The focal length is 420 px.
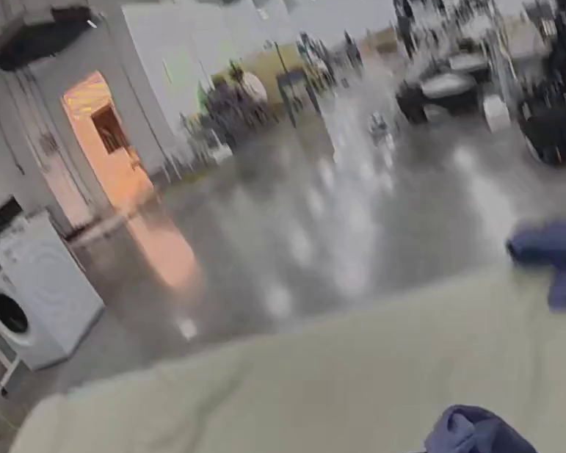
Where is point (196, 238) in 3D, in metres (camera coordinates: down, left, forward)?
(0.083, 0.734, 3.548)

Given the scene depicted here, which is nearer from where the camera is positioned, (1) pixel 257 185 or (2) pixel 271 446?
(2) pixel 271 446

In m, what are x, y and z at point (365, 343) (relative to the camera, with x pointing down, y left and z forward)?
(0.202, -0.137, 0.698)

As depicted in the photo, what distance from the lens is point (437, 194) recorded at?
225.7cm

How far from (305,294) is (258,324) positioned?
10.19 inches

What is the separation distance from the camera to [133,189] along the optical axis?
23.275ft

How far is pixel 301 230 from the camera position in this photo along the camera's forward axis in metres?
2.65

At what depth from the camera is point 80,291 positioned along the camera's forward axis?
2.93 m

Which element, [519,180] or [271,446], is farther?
[519,180]

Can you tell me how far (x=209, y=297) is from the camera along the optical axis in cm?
239.9

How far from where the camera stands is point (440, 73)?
3.62 m

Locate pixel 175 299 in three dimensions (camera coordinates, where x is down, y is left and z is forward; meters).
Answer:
(0.429, 0.699, 2.633)

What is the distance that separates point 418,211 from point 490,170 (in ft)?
1.76

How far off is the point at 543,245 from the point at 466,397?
12.55 inches

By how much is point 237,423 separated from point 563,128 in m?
2.01

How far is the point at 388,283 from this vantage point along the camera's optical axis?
5.558ft

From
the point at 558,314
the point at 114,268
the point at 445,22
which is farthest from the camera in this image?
the point at 114,268

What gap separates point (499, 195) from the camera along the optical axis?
191.6 cm

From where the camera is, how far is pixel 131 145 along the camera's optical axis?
7000 millimetres

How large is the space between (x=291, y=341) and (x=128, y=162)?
6.94m

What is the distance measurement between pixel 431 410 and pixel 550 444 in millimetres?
175

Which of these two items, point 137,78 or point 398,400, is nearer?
point 398,400

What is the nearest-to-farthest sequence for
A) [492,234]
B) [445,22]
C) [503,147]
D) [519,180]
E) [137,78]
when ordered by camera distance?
[492,234] → [519,180] → [503,147] → [445,22] → [137,78]
